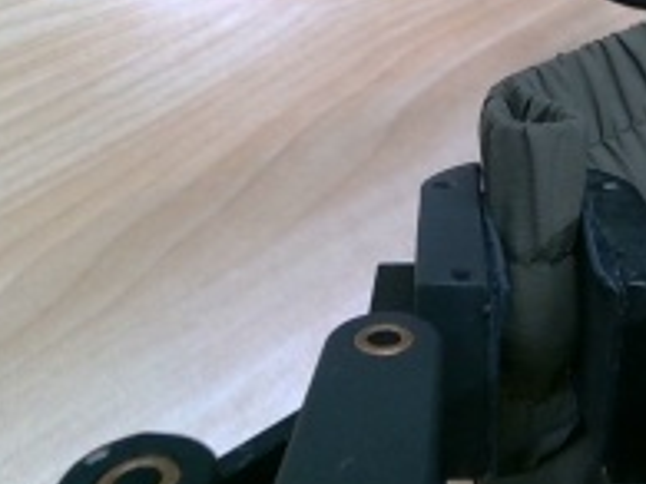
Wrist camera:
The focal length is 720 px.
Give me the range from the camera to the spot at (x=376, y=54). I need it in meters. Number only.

0.253

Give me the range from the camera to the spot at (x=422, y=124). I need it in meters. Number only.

0.240

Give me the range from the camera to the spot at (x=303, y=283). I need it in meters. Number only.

0.222

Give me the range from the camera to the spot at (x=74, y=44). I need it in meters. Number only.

0.261

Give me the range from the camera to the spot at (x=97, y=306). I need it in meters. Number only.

0.224

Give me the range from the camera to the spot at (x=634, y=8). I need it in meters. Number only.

0.255

